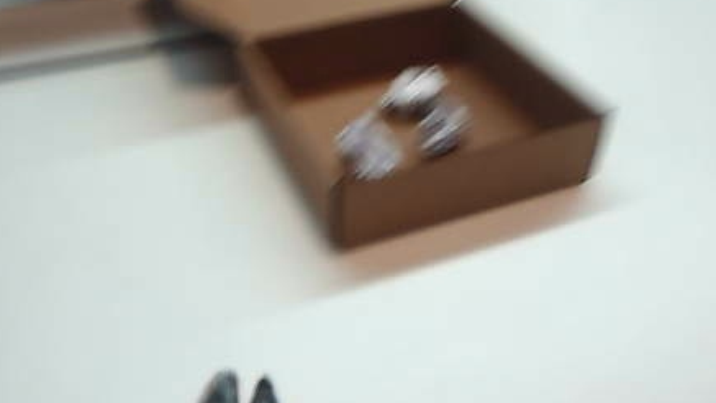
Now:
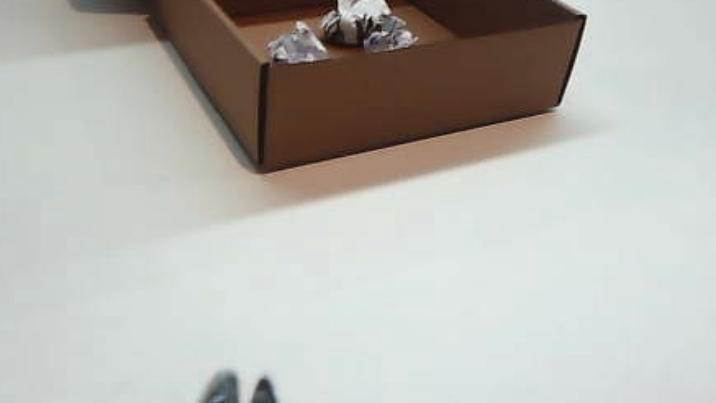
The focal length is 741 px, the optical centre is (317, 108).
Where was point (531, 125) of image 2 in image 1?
[567, 199]
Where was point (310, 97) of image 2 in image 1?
[375, 199]
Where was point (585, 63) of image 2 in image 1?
[620, 130]
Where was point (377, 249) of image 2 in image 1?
[432, 328]
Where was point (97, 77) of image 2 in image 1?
[200, 162]
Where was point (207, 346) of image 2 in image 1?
out of view
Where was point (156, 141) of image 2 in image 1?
[252, 226]
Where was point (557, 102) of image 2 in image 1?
[589, 178]
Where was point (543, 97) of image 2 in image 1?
[576, 172]
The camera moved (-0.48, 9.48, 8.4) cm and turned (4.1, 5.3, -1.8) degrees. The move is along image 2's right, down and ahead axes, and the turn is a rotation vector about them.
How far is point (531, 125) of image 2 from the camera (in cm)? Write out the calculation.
Same point in image 1: (567, 199)
Lens distortion: small
Without the rotation = (567, 199) rotated by (-4.1, -5.3, 1.8) degrees = (491, 257)
Disparity in y = 257 - 125 = 132 px
Pixels from centre = 257 - 108 = 149 px
Depth = (focal length * move down - pixels from centre * move ahead) / disparity = (741 * 9.48 - 149 * 8.4) / 132 = (7024.68 - 1251.6) / 132 = 5773.08 / 132 = 43.7 cm
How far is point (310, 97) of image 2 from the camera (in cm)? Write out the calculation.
Same point in image 1: (375, 199)
Lens distortion: small
Without the rotation = (375, 199) rotated by (-4.1, -5.3, 1.8) degrees = (303, 254)
Disparity in y = 254 - 97 = 157 px
Pixels from centre = 254 - 108 = 146 px
Depth = (focal length * move down - pixels from centre * move ahead) / disparity = (741 * 9.48 - 146 * 8.4) / 157 = (7024.68 - 1226.4) / 157 = 5798.28 / 157 = 36.9 cm
